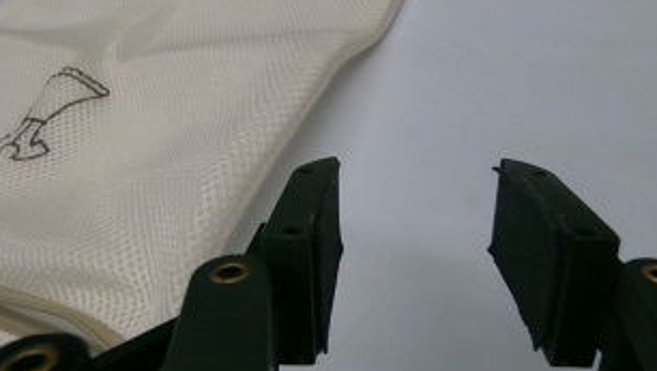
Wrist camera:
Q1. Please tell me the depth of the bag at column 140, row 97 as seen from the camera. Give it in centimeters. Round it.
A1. 30 cm

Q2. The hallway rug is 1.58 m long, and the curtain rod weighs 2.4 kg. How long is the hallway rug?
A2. The hallway rug is 1.58 m long.

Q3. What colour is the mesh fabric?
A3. Off-white

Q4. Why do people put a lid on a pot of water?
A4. A lid traps heat so the water boils faster.

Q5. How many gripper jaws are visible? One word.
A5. Two

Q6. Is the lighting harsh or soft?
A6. Soft and fairly dim

